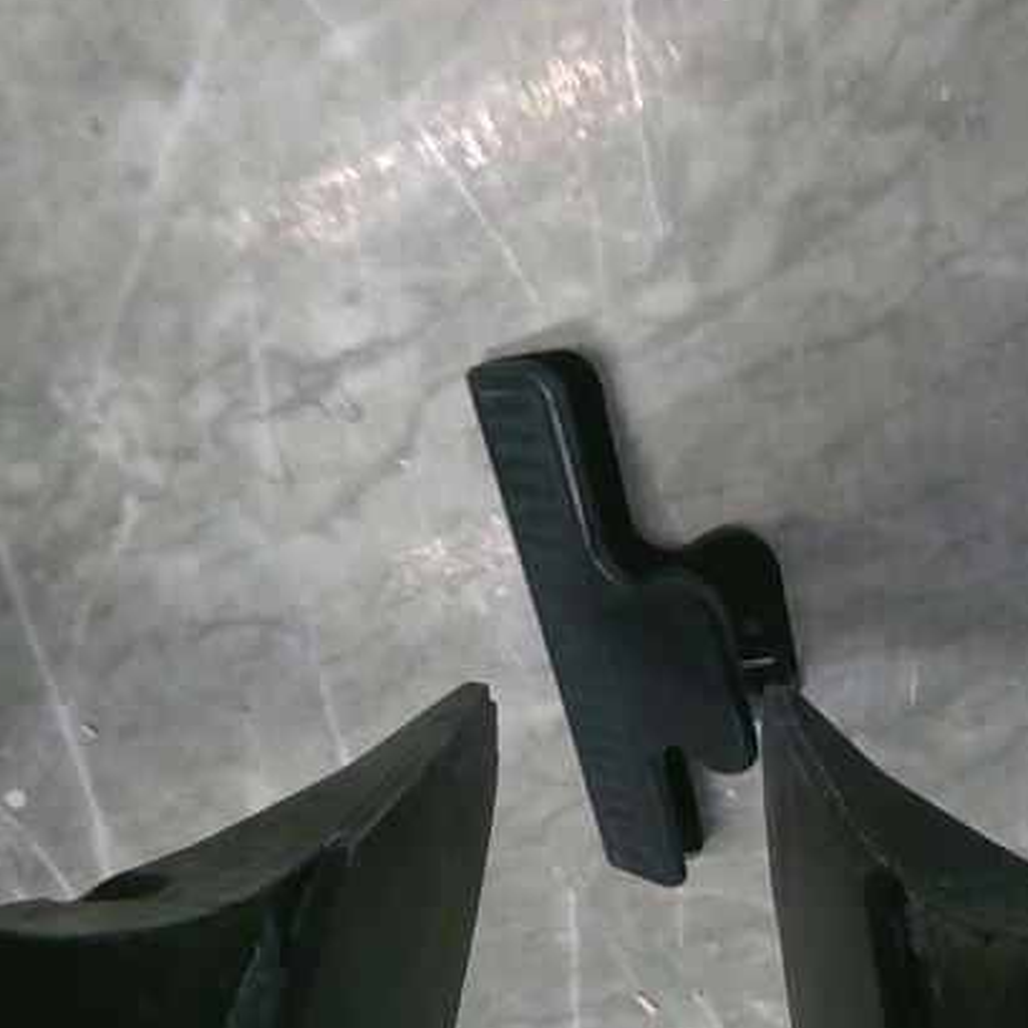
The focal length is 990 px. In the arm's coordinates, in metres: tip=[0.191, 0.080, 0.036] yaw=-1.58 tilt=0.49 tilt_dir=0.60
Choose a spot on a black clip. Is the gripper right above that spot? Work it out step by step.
Black clip: pixel (661, 636)
Spot straight below the gripper: (653, 657)
Gap right in the picture ≈ 0.001 m
Gap up in the picture ≈ 0.005 m
Picture right, in the arm's axes = (cos(yaw), sin(yaw)) = (cos(-1.58), sin(-1.58)) = (-0.009, -1.000)
Picture up, in the arm's axes = (-sin(yaw), cos(yaw)) = (1.000, -0.009)
Move = gap right * picture right + gap up * picture up = 0.001 * (-0.009, -1.000) + 0.005 * (1.000, -0.009) = (0.005, -0.001) m
Goal = tip + move = (0.191, 0.080) + (0.005, -0.001) = (0.196, 0.079) m
Length of the move = sqrt(0.005^2 + (-0.001)^2) = 0.005 m
Lined up (within 0.02 m)? 0.005 < 0.02, so yes
